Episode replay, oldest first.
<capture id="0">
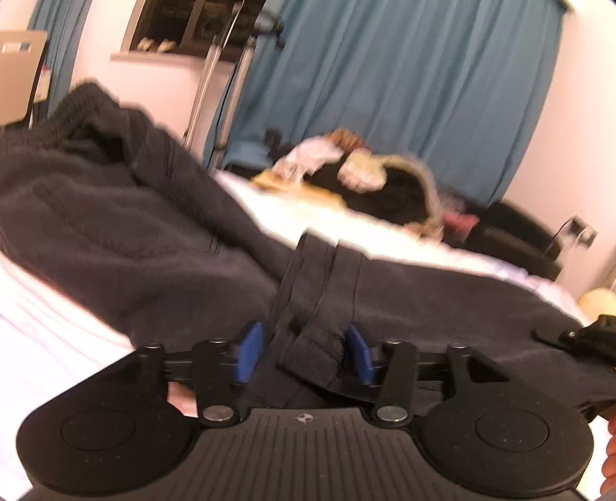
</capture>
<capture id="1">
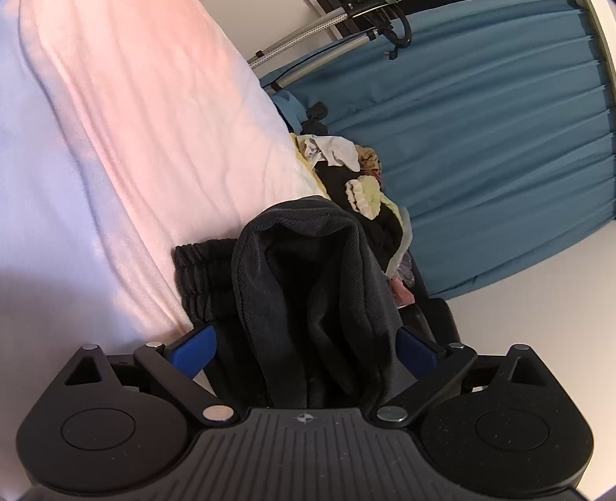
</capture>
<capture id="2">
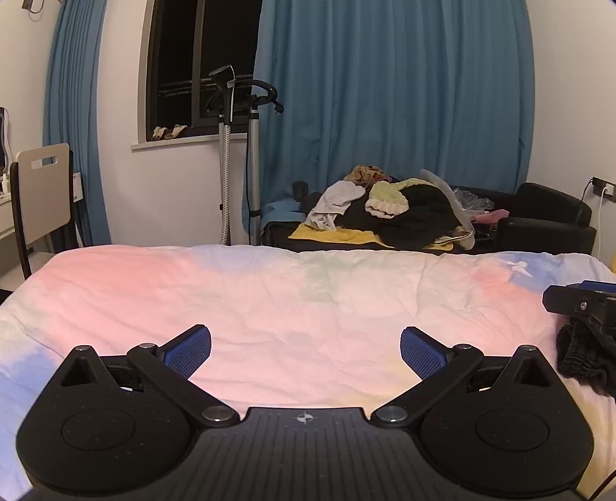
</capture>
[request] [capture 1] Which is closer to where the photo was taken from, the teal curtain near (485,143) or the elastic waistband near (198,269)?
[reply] The elastic waistband.
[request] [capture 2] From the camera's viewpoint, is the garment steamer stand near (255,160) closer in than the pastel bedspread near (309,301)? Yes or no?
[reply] No
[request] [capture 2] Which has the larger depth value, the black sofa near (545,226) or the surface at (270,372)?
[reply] It's the black sofa near (545,226).
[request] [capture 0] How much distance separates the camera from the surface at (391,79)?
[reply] Roughly 1.24m.
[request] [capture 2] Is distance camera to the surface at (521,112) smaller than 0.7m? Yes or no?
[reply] No
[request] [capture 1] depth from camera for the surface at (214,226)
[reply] 0.21m or so.
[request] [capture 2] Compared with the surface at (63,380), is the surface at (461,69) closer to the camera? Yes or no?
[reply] No
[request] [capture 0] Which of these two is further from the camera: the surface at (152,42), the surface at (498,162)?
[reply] Probably the surface at (498,162).
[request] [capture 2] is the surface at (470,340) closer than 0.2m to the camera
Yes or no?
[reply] No
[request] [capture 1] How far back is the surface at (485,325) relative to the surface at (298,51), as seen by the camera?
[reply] I'd say 0.49m.
